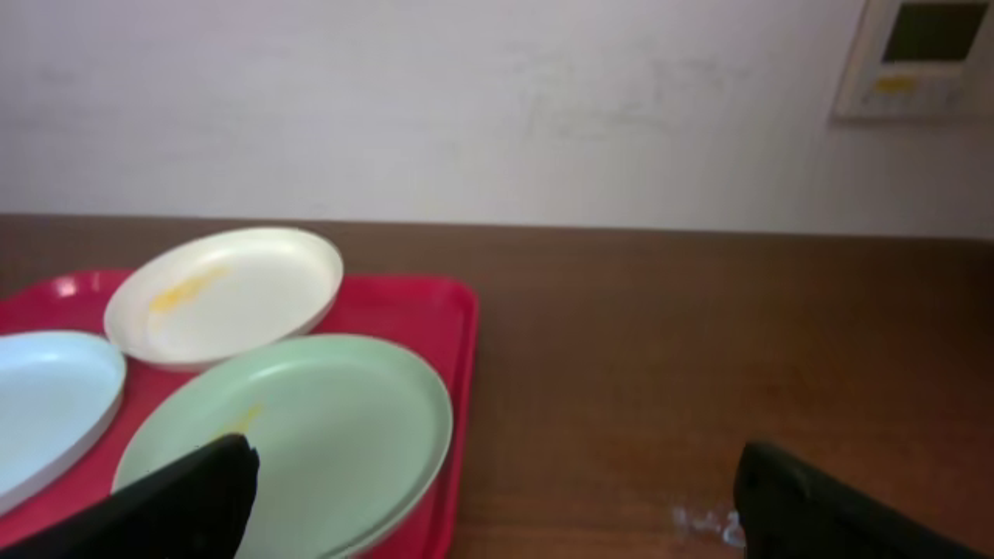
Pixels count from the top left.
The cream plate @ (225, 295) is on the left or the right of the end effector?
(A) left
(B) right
A

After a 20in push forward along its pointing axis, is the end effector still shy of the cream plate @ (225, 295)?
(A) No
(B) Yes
A

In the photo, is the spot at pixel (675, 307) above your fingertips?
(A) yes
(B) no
A

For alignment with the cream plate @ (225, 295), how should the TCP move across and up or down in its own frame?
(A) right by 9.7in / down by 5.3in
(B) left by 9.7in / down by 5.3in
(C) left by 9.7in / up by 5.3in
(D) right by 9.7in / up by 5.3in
B

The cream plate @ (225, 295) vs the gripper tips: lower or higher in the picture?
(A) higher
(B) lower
A

